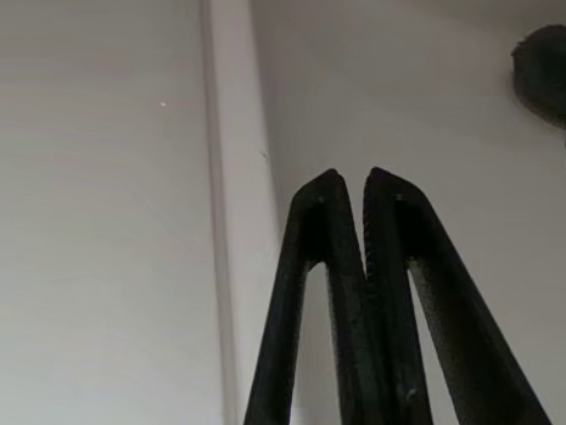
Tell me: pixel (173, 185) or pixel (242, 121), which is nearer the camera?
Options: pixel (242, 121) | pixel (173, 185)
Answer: pixel (242, 121)
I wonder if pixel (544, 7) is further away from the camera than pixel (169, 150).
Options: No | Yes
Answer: Yes
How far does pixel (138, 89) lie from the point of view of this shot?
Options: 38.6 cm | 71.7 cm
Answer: 38.6 cm
